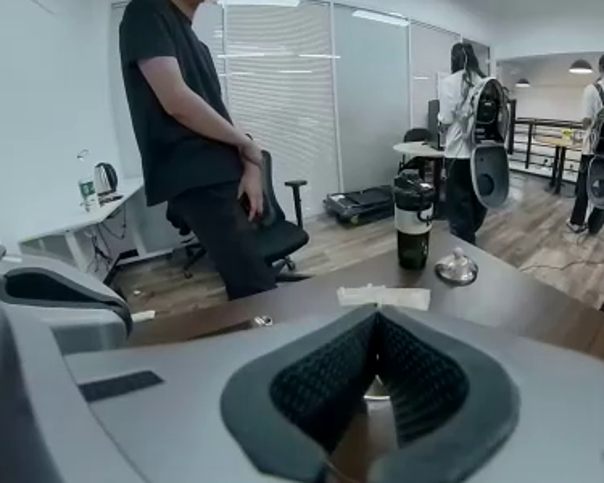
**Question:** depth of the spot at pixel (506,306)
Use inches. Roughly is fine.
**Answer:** 14 in

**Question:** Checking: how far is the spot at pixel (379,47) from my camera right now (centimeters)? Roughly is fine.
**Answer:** 218 cm

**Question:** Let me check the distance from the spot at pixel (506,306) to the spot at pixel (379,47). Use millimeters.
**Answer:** 3058 mm

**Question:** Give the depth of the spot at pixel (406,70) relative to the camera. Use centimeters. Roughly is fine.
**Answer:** 236 cm

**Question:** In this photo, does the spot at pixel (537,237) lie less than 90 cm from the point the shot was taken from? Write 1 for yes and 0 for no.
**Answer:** 0

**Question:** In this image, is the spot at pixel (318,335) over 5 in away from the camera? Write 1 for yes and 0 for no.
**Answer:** 0

